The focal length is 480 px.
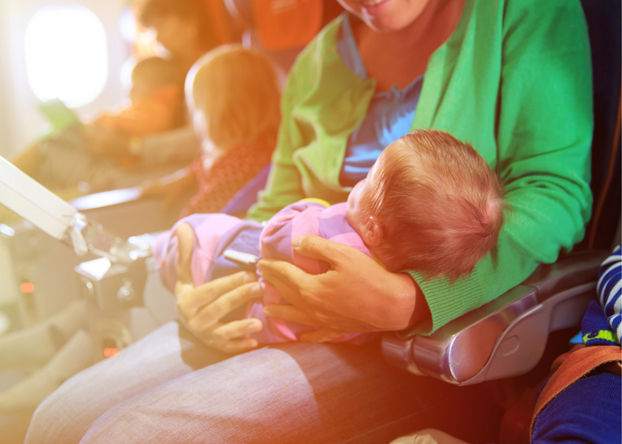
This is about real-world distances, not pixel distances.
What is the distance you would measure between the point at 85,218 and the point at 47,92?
7.30 ft

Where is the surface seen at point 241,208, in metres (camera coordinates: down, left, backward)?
(-0.03, 0.13, -0.91)

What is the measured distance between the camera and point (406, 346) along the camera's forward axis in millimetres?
523

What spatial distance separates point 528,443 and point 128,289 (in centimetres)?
54

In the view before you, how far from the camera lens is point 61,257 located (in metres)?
0.69

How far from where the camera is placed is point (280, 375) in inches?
22.5

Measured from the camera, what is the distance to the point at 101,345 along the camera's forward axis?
26.5 inches

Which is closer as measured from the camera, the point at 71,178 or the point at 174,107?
the point at 71,178

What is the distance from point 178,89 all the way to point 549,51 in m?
1.38

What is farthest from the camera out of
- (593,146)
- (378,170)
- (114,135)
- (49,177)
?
(114,135)

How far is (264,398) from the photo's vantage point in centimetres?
54

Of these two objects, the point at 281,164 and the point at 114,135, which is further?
the point at 114,135

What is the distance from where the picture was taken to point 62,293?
28.2 inches

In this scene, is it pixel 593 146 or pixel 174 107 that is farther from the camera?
pixel 174 107

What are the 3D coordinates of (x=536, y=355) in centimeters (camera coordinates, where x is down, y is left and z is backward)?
(16, -28, -58)

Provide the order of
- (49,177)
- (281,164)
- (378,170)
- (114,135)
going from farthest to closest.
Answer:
1. (114,135)
2. (49,177)
3. (281,164)
4. (378,170)

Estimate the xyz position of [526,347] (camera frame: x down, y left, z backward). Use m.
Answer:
(0.15, -0.26, -0.57)

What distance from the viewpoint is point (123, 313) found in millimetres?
663

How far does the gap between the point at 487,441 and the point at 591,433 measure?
270 millimetres

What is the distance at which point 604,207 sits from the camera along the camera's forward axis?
25.8 inches

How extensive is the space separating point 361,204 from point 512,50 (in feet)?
0.88

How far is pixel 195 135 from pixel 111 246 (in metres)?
0.93

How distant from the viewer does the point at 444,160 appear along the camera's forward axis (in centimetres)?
49
